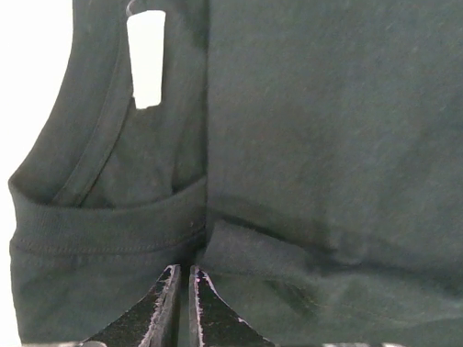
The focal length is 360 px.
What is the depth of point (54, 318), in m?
0.159
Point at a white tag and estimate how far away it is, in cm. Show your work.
Location: (143, 25)
Endpoints: (146, 11), (146, 107)
Size in the image = 107 - 11 = 96 px
Real size: about 3.4 cm
Depth = focal length * real size / size in the image = 360 * 3.4 / 96 = 12.8 cm
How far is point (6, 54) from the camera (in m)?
0.134
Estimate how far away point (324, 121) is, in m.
0.141
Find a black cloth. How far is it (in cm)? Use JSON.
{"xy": [338, 106], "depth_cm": 13.9}
